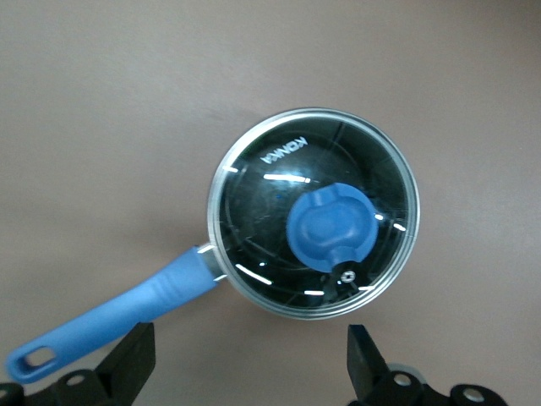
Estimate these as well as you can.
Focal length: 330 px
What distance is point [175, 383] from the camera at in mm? 354 millimetres
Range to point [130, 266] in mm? 338 millimetres
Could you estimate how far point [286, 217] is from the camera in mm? 246 millimetres
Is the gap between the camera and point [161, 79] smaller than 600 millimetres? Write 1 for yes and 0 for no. 1
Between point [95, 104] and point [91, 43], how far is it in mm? 57 millimetres
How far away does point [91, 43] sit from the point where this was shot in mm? 310 millimetres
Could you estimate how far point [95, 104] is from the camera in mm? 317 millimetres
